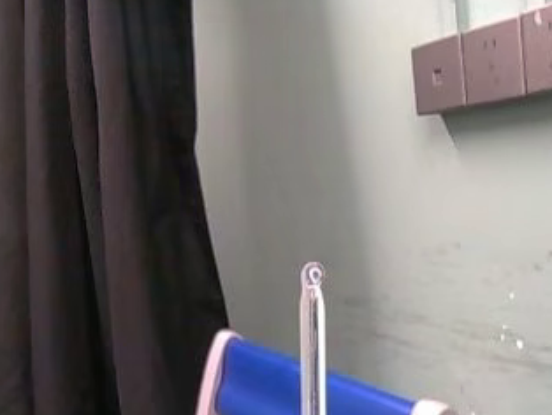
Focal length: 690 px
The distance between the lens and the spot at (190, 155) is 118 centimetres.
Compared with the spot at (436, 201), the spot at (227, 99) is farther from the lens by 50 centimetres.
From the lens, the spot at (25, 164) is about 116 centimetres away.
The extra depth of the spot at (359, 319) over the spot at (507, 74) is 34 centimetres.
